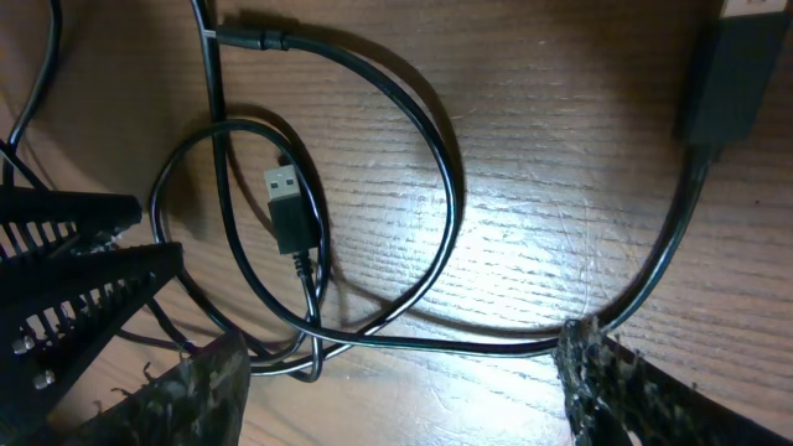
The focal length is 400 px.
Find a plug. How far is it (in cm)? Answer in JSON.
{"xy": [295, 227], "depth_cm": 15.7}
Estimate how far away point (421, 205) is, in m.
0.14
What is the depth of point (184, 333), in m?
0.23
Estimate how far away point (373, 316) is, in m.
0.17
